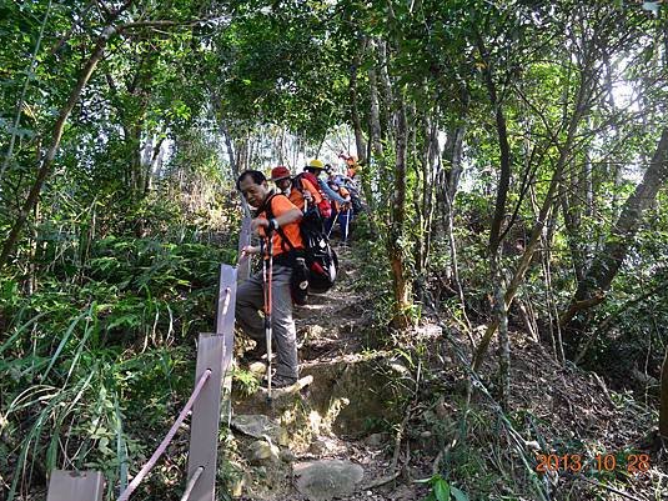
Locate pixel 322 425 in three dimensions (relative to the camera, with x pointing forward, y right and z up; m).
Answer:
(4.42, -0.09, -1.48)

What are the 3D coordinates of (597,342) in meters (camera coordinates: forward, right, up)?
(6.35, 3.25, -1.14)

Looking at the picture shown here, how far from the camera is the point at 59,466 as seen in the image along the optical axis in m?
2.81

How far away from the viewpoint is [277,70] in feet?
24.4

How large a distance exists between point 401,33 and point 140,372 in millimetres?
2724

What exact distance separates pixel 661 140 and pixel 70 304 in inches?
263

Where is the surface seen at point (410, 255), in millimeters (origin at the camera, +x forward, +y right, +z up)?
(5214, 765, -50)

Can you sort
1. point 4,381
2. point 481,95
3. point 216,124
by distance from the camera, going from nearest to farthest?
1. point 4,381
2. point 481,95
3. point 216,124

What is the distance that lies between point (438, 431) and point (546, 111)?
3452mm

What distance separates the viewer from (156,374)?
3.54 m

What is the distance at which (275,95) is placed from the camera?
26.2 ft

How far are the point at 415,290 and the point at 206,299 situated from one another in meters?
2.30

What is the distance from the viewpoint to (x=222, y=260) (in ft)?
18.8

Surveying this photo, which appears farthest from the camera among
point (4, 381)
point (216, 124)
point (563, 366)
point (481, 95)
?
point (216, 124)

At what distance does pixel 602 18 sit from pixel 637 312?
384cm

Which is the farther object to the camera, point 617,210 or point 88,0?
point 617,210

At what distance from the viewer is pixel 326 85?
8.14 m

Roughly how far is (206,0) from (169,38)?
76 cm

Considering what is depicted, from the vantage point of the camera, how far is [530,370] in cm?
536

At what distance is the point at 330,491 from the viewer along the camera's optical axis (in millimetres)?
3629

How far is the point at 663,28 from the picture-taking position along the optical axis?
139 inches

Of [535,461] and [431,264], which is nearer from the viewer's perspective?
[535,461]

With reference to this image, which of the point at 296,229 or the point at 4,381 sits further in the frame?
the point at 296,229
